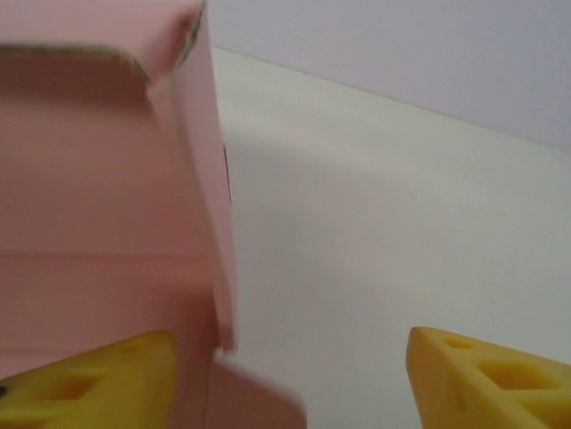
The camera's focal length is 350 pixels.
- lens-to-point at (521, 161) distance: 0.392 m.
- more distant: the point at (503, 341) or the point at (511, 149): The point at (511, 149).
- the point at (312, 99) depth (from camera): 0.403 m.
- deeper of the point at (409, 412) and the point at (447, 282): The point at (447, 282).
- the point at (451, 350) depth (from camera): 0.077 m.
